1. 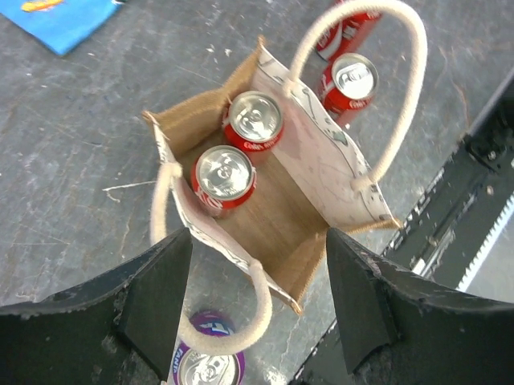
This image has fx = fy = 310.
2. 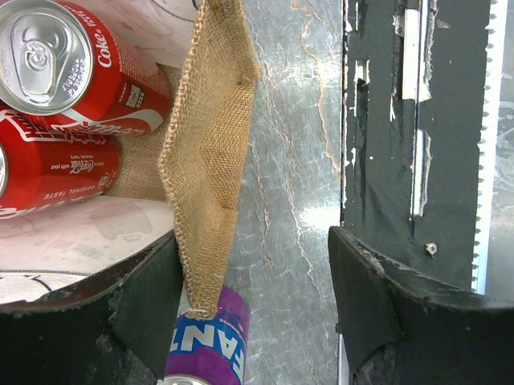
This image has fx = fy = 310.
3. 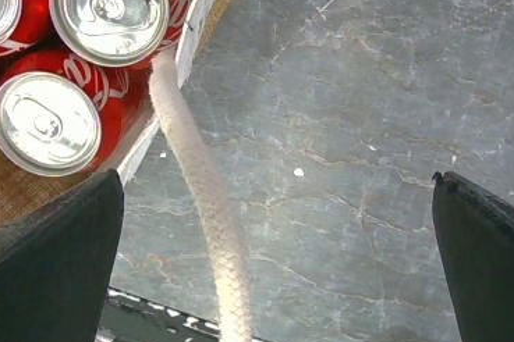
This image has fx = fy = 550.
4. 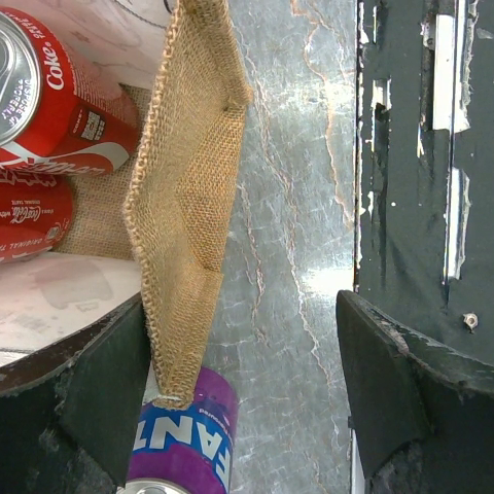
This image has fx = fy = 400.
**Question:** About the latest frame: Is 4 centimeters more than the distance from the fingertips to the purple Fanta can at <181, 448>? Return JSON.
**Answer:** {"answer": false}

